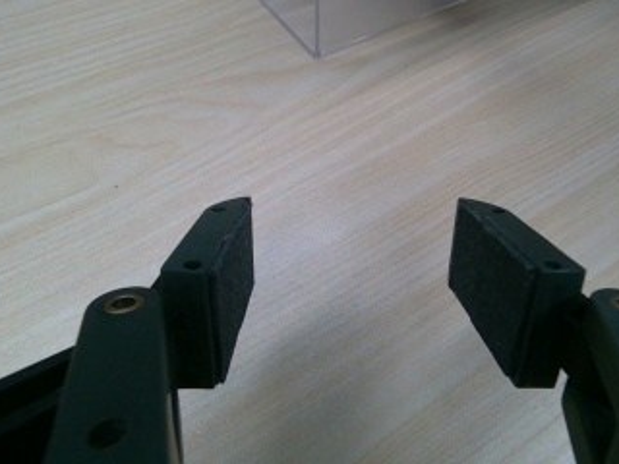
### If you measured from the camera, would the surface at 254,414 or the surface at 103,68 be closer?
surface at 254,414

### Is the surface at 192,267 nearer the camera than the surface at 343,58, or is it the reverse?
surface at 192,267

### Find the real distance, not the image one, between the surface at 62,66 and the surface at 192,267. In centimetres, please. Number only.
16.7

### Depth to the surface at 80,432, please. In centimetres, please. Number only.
4.8

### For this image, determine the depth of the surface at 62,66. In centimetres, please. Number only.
19.2

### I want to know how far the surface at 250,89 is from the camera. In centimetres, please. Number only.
18.6

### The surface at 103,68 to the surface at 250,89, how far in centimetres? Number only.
6.8

